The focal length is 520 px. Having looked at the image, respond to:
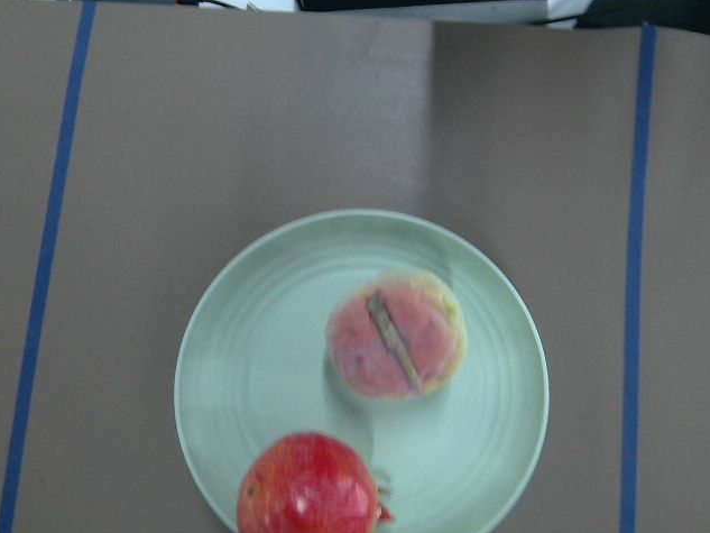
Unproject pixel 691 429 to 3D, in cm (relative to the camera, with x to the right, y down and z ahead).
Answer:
(21.6, 10.5, 33.2)

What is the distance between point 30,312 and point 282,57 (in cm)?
24.5

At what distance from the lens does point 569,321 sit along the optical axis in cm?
34.0

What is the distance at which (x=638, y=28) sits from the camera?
0.36 metres

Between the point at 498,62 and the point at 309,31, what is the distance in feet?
0.45

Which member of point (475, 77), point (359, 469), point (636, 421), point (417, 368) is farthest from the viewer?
point (475, 77)

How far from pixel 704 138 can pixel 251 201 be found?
314 millimetres

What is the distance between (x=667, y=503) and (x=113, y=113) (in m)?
0.45

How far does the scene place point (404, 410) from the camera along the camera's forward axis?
328 millimetres

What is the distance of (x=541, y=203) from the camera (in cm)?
35.0

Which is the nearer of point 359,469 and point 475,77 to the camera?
point 359,469

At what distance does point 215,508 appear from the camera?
30.4 cm

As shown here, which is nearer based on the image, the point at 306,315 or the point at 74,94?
the point at 306,315

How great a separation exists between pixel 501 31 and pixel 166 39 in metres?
0.24

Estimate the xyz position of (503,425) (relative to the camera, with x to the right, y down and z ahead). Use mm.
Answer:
(92, 99, 321)

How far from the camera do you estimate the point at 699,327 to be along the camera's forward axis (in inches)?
13.34

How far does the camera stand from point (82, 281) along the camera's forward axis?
1.145ft

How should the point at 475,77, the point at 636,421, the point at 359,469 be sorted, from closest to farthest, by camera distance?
the point at 359,469 < the point at 636,421 < the point at 475,77

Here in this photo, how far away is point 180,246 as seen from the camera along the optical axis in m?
0.35

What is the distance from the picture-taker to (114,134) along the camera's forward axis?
0.36 metres

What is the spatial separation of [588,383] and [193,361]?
252 millimetres

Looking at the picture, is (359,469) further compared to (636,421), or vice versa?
(636,421)

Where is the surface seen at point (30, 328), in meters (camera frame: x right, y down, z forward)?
(-0.217, 0.041, 0.346)
